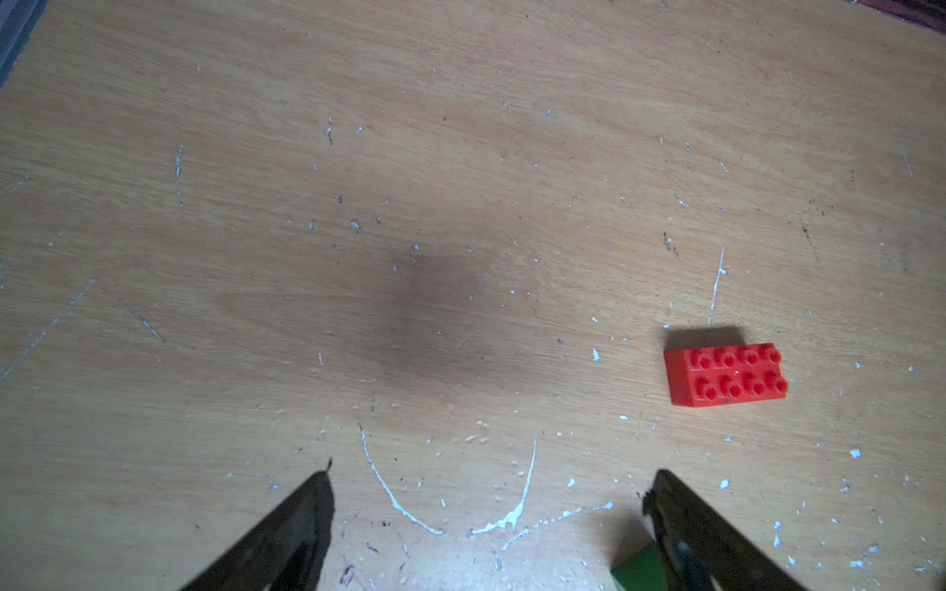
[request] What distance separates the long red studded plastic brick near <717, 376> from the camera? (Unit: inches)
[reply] 7.9 inches
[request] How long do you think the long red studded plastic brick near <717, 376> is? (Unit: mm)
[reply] 67 millimeters
